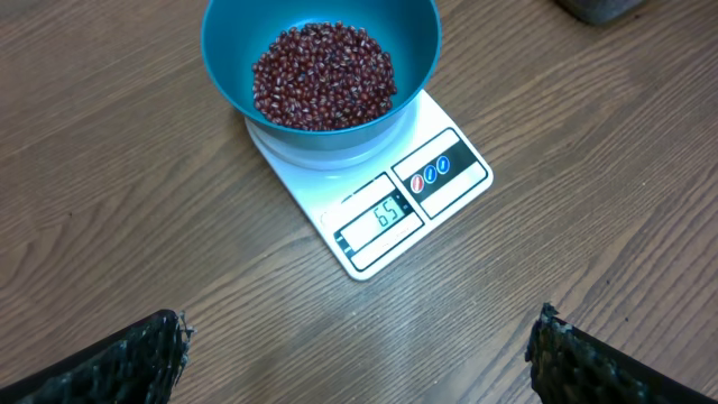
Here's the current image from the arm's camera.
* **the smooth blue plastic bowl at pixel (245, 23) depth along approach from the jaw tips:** 252 mm
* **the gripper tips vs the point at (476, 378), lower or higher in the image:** higher
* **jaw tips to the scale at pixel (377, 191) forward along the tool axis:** 206 mm
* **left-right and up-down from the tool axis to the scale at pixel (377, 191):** 14 mm to the right / 52 mm down
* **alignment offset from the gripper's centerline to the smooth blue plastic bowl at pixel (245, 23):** 92 mm to the left / 74 mm up
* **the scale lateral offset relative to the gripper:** 14 mm to the right
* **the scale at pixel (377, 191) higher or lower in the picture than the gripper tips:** higher
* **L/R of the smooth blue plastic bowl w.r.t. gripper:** left
